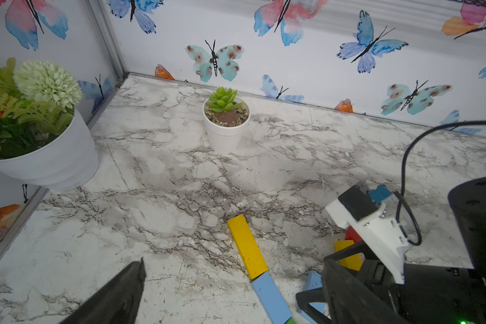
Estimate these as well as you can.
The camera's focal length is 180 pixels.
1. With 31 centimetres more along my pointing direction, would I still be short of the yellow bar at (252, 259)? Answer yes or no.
No.
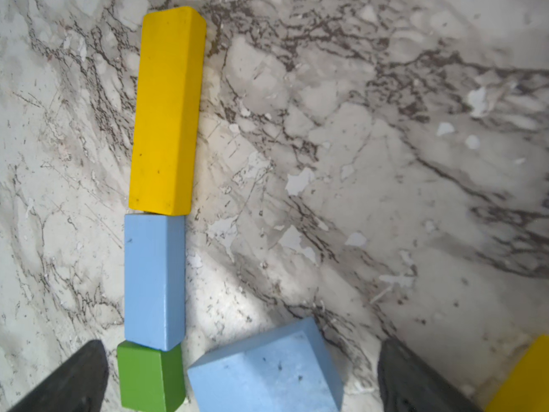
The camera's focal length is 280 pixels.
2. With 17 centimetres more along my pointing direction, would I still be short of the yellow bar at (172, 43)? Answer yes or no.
No.
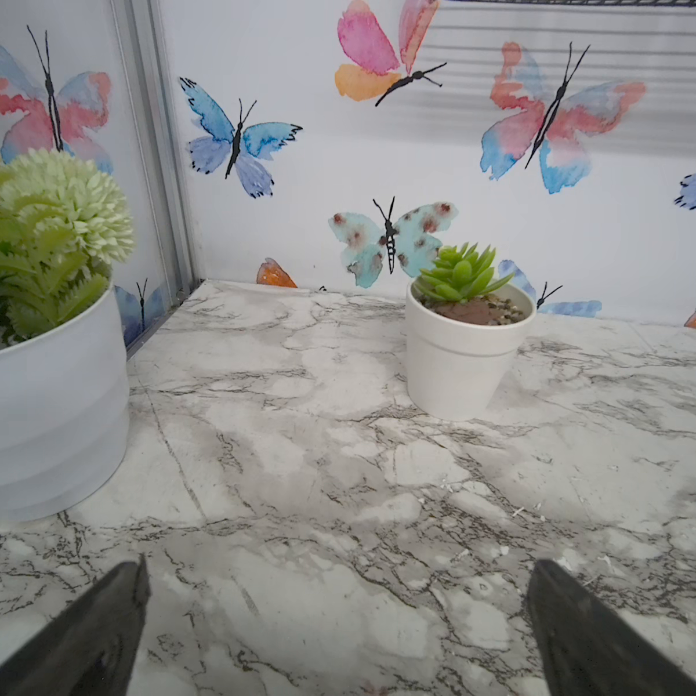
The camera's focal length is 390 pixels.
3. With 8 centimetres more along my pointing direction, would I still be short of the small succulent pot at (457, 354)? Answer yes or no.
Yes.
